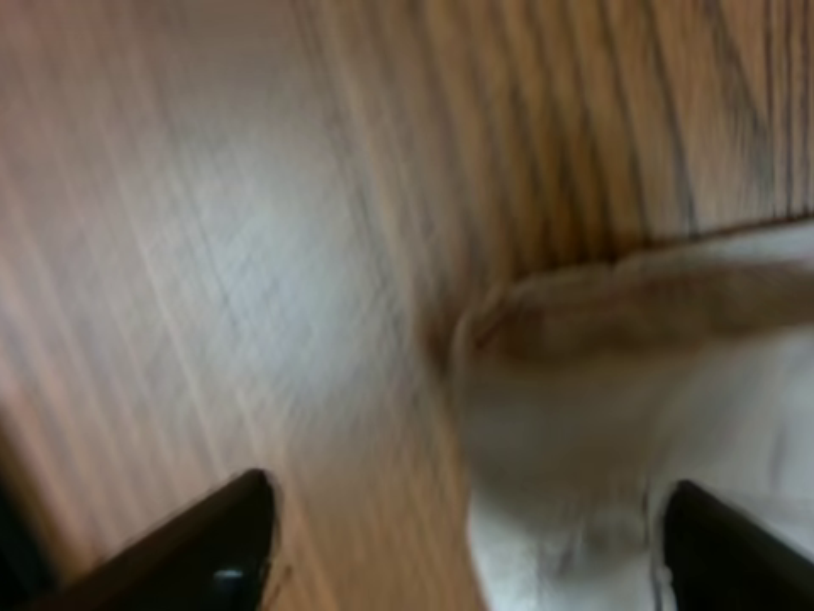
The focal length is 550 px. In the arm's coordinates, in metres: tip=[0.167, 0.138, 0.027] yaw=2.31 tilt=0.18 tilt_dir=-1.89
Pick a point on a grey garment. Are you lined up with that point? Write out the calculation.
Grey garment: pixel (774, 365)
Spot straight below the gripper: (483, 405)
Offset right in the picture ≈ 0.063 m
Offset up in the picture ≈ 0.014 m
Picture right, in the arm's axes = (cos(yaw), sin(yaw)) = (cos(2.31), sin(2.31)) = (-0.674, 0.739)
Picture up, in the arm's axes = (-sin(yaw), cos(yaw)) = (-0.739, -0.674)
Move = offset right * picture right + offset up * picture up = 0.063 * (-0.674, 0.739) + 0.014 * (-0.739, -0.674) = (-0.053, 0.037) m
Goal = tip + move = (0.167, 0.138) + (-0.053, 0.037) = (0.114, 0.175) m
Length of the move = sqrt((-0.053)^2 + 0.037^2) = 0.065 m
Lined up (within 0.02 m)? 0.065 >= 0.02, so no
